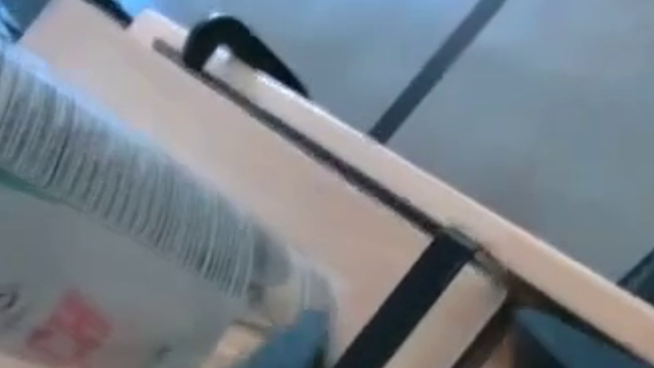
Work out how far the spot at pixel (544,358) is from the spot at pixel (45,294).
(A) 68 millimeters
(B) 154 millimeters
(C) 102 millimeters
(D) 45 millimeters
(C) 102 millimeters
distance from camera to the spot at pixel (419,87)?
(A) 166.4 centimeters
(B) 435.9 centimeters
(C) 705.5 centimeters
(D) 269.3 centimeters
(A) 166.4 centimeters
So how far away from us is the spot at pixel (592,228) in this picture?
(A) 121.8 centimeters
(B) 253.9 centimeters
(A) 121.8 centimeters
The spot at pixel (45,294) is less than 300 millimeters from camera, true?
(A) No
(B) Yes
(B) Yes
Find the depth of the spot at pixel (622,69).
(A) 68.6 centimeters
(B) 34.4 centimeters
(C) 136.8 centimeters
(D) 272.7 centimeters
(C) 136.8 centimeters
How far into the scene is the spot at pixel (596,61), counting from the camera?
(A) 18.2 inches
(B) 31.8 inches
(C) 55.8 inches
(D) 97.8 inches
(C) 55.8 inches
